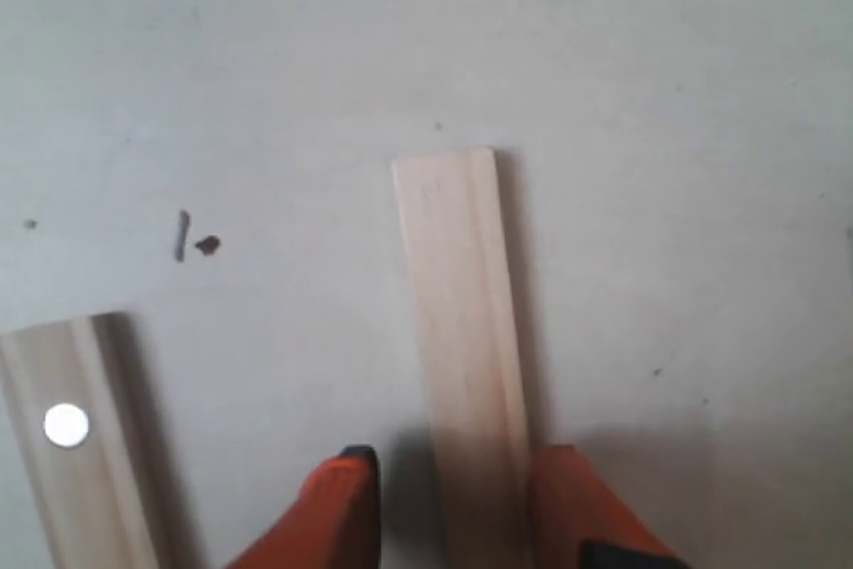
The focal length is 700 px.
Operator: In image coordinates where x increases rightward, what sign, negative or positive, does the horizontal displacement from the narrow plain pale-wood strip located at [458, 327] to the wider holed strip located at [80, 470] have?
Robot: negative
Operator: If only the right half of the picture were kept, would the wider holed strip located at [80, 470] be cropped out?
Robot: yes
